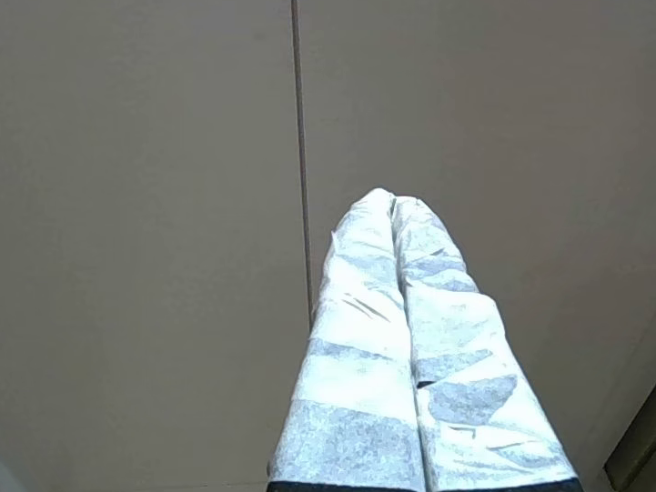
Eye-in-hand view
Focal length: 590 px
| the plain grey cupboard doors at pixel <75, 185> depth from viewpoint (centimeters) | 71.1 |
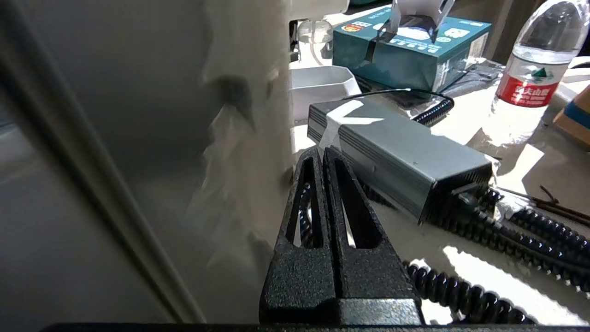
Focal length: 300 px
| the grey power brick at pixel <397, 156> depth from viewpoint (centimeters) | 31.0 |
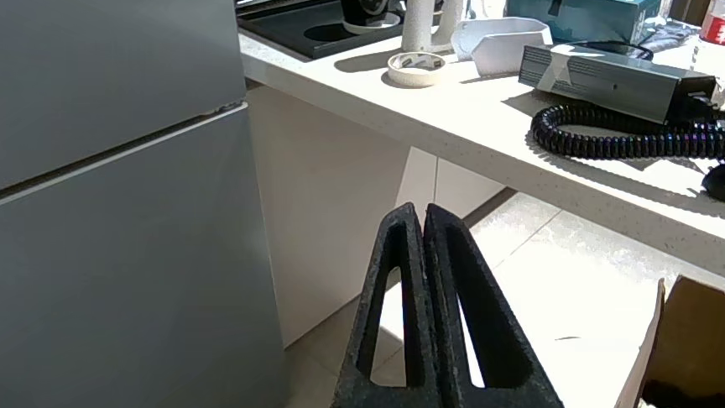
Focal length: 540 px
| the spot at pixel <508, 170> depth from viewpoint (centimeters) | 55.6 |
